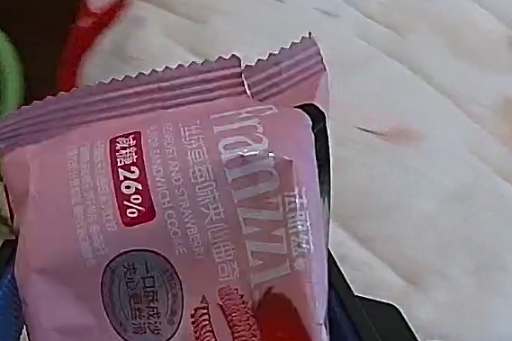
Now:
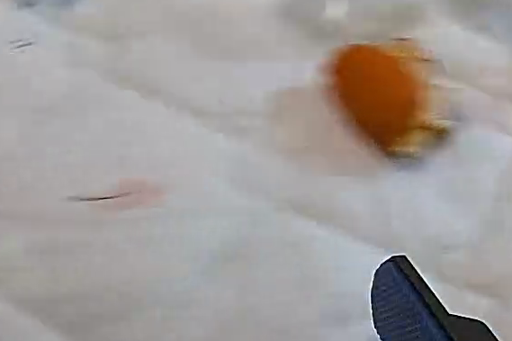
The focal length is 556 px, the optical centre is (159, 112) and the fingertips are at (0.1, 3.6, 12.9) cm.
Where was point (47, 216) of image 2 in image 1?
[336, 134]
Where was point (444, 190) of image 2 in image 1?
out of view
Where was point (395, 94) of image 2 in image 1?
out of view
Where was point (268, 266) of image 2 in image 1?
[483, 208]
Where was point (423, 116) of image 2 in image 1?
out of view
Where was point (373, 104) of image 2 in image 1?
out of view
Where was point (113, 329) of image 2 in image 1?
[373, 223]
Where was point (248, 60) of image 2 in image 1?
[486, 69]
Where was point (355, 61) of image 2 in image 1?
out of view
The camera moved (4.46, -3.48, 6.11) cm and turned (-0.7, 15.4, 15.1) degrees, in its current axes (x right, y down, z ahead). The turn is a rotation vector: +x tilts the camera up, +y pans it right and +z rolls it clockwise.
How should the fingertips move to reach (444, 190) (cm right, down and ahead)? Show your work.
Match in image 1: out of view, so can't triangulate
Depth ≈ 15.7 cm
Right of the camera ≈ 9.0 cm
Down from the camera ≈ 2.5 cm
From the fingertips = (right, down, depth) − fingertips = (9.0, 2.5, 15.7) − (0.1, 3.6, 12.9) = (8.9, -1.1, 2.8) cm
Would closing now pinch that exact spot? no
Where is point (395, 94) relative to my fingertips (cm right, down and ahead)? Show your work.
Match in image 1: out of view, so can't triangulate
Depth ≈ 16.4 cm
Right of the camera ≈ 7.4 cm
Down from the camera ≈ -0.6 cm
From the fingertips = (right, down, depth) − fingertips = (7.4, -0.6, 16.4) − (0.1, 3.6, 12.9) = (7.3, -4.2, 3.5) cm
Would closing now pinch that exact spot? no
